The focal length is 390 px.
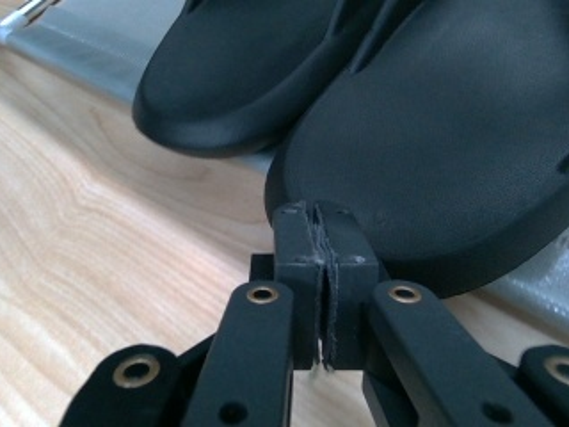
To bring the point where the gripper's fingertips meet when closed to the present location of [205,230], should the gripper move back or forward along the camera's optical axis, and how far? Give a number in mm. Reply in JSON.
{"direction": "forward", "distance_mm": 54}

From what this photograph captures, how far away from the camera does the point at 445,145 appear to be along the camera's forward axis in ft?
0.401

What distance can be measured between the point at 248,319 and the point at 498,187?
0.283ft

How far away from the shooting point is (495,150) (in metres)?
0.118

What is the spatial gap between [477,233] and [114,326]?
135 mm

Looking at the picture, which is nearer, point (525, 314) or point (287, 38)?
point (525, 314)

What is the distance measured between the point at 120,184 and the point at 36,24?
0.182 m

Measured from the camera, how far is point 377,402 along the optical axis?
67mm

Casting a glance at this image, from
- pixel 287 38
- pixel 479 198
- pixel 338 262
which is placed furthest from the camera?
pixel 287 38

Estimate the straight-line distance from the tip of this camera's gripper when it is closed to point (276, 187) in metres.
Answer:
0.025

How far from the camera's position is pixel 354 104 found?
0.451 feet

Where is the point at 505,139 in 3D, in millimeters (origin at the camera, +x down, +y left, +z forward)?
(-23, -68, 119)

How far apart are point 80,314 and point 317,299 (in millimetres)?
124

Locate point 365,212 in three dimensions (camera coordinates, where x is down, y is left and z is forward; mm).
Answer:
(0, -24, 115)

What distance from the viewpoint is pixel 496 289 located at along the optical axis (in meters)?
0.127

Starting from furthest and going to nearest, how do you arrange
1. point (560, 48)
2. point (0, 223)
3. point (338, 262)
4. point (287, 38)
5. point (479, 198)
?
point (0, 223), point (287, 38), point (560, 48), point (479, 198), point (338, 262)

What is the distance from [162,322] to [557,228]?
137mm

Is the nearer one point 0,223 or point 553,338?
point 553,338

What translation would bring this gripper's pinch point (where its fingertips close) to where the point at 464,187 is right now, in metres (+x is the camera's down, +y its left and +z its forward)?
(-0.014, -0.046, 0.001)

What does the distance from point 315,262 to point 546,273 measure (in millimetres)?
92

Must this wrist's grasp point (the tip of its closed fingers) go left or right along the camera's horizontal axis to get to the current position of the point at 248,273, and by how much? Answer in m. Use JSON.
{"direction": "left", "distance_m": 0.021}

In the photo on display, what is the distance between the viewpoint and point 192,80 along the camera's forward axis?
16.0 cm

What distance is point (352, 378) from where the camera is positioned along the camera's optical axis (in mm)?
126

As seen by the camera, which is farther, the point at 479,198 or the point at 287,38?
the point at 287,38

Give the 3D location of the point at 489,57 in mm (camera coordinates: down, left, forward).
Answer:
(-56, -74, 139)

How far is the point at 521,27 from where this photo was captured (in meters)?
0.147

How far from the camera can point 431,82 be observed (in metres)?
0.137
